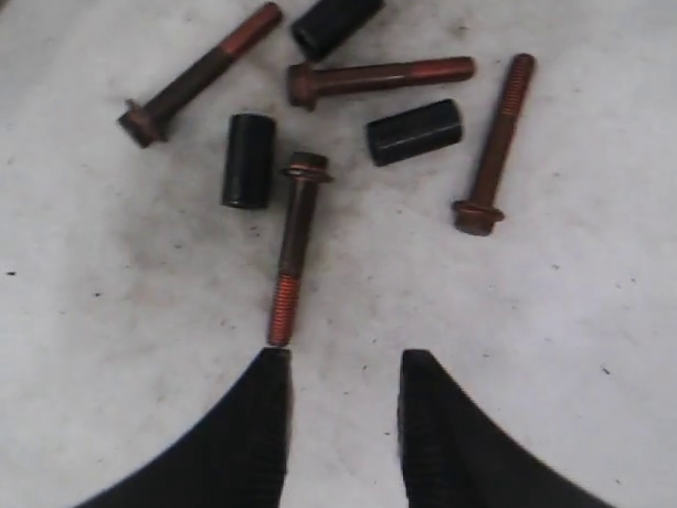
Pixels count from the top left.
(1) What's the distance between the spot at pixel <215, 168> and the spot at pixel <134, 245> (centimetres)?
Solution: 4.3 cm
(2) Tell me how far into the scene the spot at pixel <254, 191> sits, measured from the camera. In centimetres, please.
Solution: 19.4 cm
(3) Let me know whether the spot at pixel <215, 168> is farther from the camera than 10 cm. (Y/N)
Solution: Y
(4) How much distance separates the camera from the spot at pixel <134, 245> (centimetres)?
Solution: 21.0 cm
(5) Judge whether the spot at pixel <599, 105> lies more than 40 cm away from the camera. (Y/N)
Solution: N
